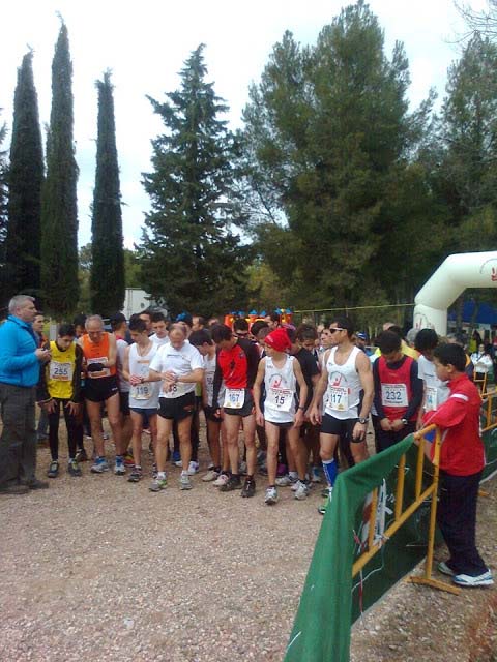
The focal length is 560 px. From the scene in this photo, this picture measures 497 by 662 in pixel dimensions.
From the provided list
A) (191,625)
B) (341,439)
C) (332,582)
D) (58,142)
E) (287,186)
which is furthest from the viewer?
(287,186)

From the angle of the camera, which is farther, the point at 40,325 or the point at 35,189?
the point at 35,189

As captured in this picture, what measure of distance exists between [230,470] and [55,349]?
8.27 feet

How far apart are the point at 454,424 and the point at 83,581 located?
2846 millimetres

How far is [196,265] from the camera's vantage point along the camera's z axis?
26.6 m

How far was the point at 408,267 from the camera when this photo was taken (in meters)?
29.3

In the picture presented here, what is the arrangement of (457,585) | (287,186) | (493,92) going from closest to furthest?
1. (457,585)
2. (493,92)
3. (287,186)

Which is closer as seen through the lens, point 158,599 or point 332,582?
point 332,582

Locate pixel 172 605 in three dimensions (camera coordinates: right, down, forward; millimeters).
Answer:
(-499, 1801, 3650)

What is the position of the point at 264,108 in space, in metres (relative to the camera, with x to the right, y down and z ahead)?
(0.87, -12.15, 30.34)

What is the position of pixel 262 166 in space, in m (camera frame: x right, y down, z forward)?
(0.74, -8.72, 29.42)

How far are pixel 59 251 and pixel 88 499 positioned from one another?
2006 centimetres

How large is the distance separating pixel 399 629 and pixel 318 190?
2490 cm

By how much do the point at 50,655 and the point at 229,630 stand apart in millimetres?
1029

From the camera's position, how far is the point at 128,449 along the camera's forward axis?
25.4 ft

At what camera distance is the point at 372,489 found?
2.86 metres

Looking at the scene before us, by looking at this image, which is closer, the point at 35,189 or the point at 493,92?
the point at 493,92

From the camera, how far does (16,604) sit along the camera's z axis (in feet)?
12.0

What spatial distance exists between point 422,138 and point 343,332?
26.5m

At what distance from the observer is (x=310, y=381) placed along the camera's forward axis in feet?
20.1

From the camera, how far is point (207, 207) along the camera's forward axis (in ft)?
87.5

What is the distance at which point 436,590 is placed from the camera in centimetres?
403

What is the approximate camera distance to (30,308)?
5.86m
